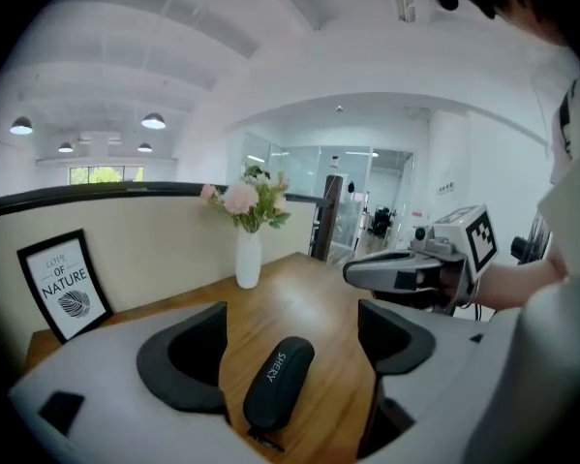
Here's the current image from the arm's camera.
Question: Which one's nearer, the spot at pixel (283,104) or the spot at pixel (399,169)?
(A) the spot at pixel (399,169)
(B) the spot at pixel (283,104)
Answer: B

Question: In three-dimensional space, how far apart are the spot at pixel (399,169) and the spot at pixel (413,314)?
(A) 1221 cm
(B) 496 cm
(C) 779 cm
Answer: B

Question: Can you tell if the spot at pixel (171,234) is closer to the camera than the spot at pixel (413,314)?
(A) No
(B) Yes
Answer: A

Question: What is the direct line distance between the spot at pixel (171,234) and the spot at pixel (233,194)?
(A) 22 cm
(B) 41 cm
Answer: A

Question: Which of these two is further from the camera: the spot at pixel (233,194), the spot at pixel (392,183)?
(A) the spot at pixel (392,183)
(B) the spot at pixel (233,194)
Answer: A

Question: camera to the spot at pixel (383,108) distance pls
(A) 1276 cm
(B) 212 cm
(C) 702 cm
(D) 386 cm
Answer: B

